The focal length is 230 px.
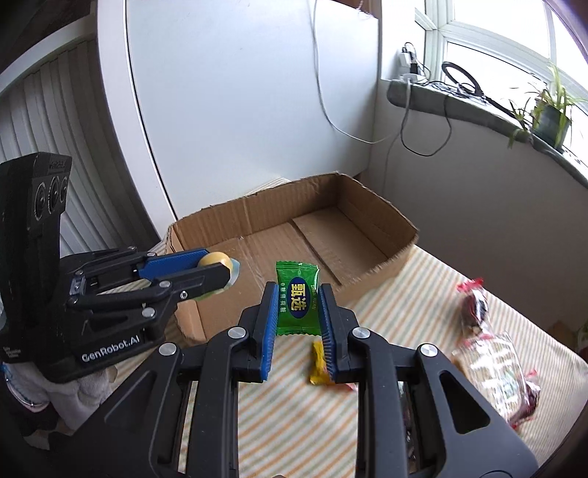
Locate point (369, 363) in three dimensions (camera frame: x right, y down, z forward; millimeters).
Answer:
(23, 42, 60)

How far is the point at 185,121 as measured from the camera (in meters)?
0.271

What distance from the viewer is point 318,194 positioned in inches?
13.43

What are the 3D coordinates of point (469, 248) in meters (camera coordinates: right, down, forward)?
(0.541, 0.051, 0.552)

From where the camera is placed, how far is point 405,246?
0.816 feet

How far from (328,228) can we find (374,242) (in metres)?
0.068

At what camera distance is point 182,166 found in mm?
304

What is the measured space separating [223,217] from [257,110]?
202 mm

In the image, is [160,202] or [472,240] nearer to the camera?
[160,202]

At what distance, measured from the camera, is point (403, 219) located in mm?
244

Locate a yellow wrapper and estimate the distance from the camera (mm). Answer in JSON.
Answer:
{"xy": [317, 363], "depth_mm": 183}

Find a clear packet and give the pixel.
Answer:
[495,371]

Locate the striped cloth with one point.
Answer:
[367,324]

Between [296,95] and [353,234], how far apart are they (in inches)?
11.47

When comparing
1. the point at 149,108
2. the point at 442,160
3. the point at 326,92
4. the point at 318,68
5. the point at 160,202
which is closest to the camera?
the point at 149,108

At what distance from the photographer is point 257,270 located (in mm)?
273

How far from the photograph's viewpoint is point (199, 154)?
316mm

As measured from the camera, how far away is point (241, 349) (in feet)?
0.233

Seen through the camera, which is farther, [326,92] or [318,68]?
[326,92]

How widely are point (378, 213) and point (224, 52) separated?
0.326 m
